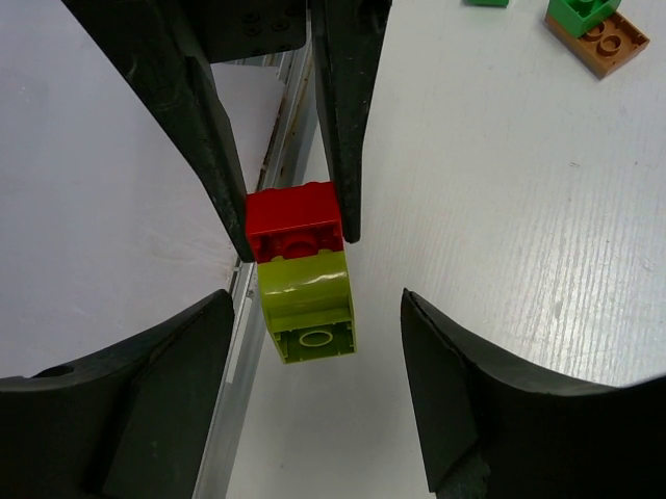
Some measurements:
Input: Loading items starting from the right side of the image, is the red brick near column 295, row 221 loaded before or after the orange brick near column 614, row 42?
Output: after
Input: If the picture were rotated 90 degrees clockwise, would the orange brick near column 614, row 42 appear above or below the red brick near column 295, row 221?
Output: below
